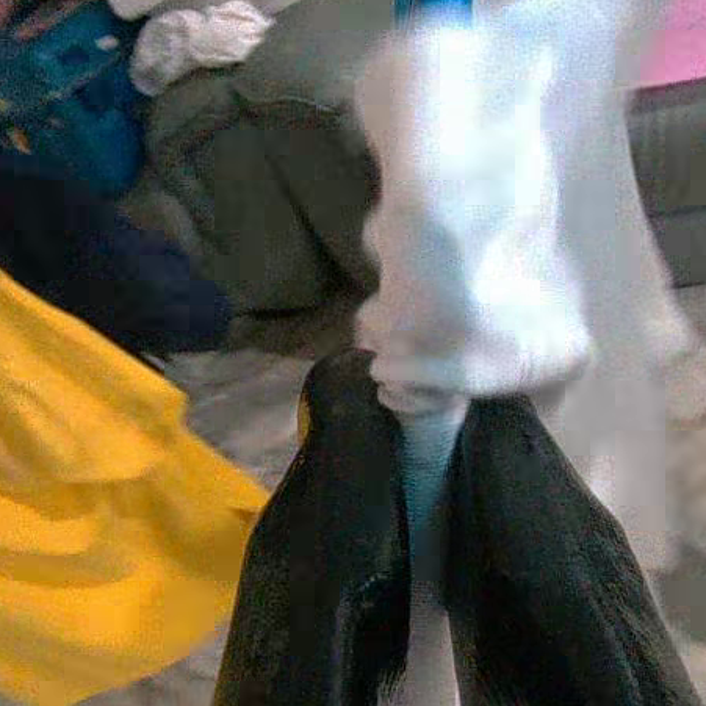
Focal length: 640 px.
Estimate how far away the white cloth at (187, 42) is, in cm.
108.2
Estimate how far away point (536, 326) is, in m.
0.07
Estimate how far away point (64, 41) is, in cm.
100.8
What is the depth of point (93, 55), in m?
1.05
